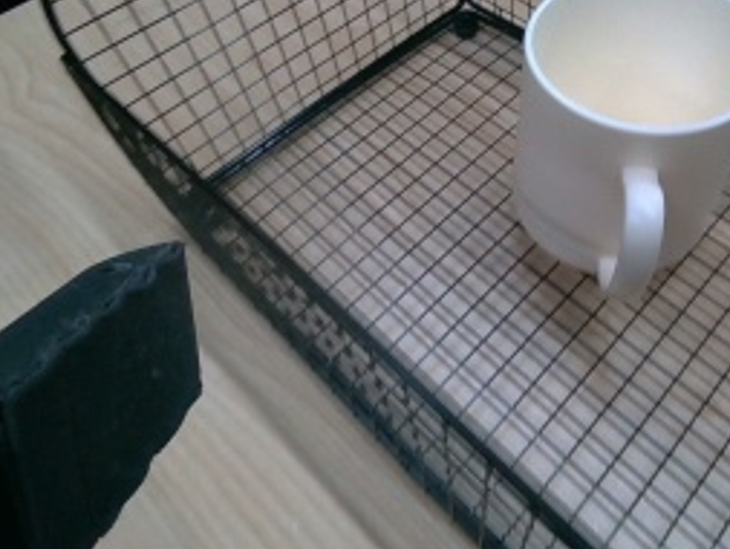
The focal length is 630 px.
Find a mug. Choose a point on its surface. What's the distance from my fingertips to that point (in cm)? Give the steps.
Where the fingertips would meet: at (498, 258), depth ≈ 11.2 cm
Mug: at (639, 108), depth ≈ 26.5 cm
Ahead = object depth − fingertip depth = 26.5 − 11.2 = 15.3 cm
Right of the fingertips ≈ 7.2 cm
Down from the fingertips ≈ -5.5 cm
Straight-line distance = √(ahead² + right² + down²) = √(15.3² + 7.2² + (-5.5)²) = 17.8 cm
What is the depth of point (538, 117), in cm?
21.1
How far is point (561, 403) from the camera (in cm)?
23.8
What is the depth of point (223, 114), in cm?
33.9
